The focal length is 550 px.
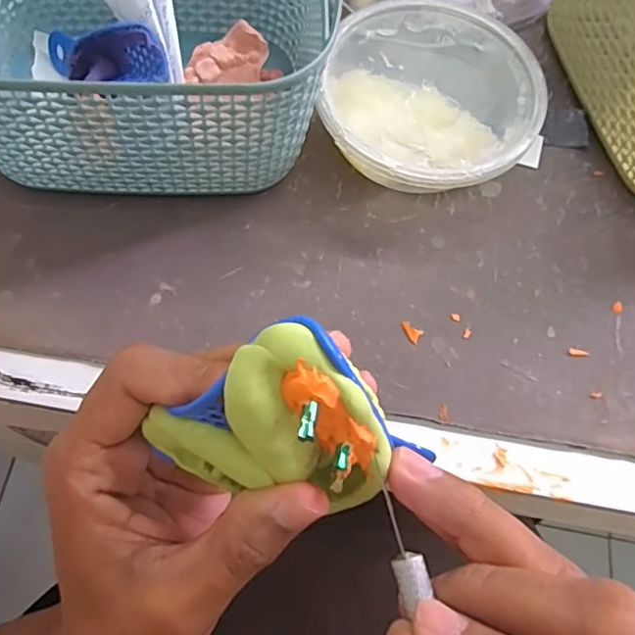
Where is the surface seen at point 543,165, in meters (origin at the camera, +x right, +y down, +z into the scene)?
(0.115, -0.080, 0.302)

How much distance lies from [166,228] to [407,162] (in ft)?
0.38

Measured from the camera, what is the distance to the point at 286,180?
278 mm

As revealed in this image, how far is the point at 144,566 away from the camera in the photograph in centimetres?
16.2

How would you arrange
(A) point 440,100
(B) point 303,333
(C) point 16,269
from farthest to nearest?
(A) point 440,100 → (C) point 16,269 → (B) point 303,333

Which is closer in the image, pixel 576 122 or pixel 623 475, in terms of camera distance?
pixel 623 475

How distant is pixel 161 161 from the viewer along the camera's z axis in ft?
0.76

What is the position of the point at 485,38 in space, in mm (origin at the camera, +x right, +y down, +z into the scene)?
(79, -134, 275)

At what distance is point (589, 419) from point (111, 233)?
0.23 metres

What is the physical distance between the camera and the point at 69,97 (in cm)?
19.1

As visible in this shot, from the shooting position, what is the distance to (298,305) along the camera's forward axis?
0.839 feet

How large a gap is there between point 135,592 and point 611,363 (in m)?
0.22

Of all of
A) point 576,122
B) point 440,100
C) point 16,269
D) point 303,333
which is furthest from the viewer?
point 576,122

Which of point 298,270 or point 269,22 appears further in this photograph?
point 269,22

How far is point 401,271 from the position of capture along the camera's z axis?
0.27m

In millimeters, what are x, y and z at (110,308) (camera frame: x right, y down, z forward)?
(-96, -4, 244)

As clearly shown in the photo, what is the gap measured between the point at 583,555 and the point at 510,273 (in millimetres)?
897

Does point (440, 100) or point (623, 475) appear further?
point (440, 100)

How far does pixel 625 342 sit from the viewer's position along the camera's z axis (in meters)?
0.27

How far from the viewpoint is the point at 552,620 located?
0.12 m

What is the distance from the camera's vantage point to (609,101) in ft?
0.96

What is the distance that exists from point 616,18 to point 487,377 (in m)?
0.18
